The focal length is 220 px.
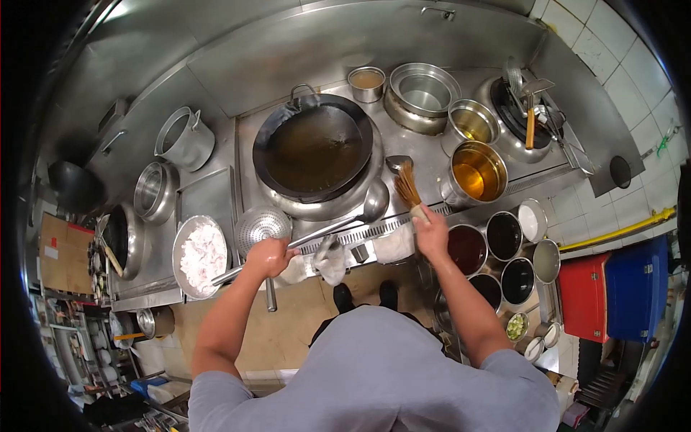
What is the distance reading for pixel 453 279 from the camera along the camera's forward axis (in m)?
0.489

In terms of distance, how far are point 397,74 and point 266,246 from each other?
3.050 ft

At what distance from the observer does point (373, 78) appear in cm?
94.3

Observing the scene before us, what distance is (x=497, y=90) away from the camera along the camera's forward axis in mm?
846

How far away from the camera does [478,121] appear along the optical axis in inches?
31.61

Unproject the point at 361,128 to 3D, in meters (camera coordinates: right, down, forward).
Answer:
(0.019, -0.311, 0.772)

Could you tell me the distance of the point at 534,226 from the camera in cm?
70.2

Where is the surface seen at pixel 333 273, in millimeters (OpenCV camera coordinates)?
(-75, 190, 686)

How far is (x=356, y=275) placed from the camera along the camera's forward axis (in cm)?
149.2

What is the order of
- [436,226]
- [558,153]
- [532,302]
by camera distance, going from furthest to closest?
[558,153], [532,302], [436,226]

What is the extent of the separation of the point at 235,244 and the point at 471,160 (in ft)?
3.120

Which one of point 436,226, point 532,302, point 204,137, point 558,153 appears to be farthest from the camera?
point 558,153

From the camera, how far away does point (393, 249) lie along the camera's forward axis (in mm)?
759

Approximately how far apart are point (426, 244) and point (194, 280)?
0.861 metres

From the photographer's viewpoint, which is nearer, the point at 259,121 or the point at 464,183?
the point at 464,183

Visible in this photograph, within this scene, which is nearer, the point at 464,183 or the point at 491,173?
the point at 491,173

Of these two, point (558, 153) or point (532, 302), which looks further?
point (558, 153)

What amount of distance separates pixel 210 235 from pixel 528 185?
146.5 cm

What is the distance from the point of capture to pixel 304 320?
1.449 m

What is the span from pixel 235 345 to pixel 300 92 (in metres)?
0.893

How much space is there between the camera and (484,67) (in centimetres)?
93.5

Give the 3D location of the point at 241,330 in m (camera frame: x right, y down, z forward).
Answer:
(-0.247, 0.250, 0.379)

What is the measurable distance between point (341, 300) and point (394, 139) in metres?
1.122
